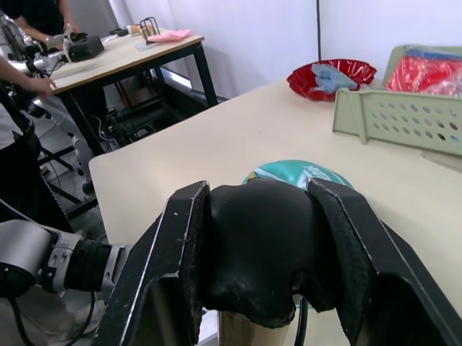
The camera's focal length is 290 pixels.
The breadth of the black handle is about 3 cm.
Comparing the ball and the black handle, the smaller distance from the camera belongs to the black handle.
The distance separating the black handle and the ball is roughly 26 cm.
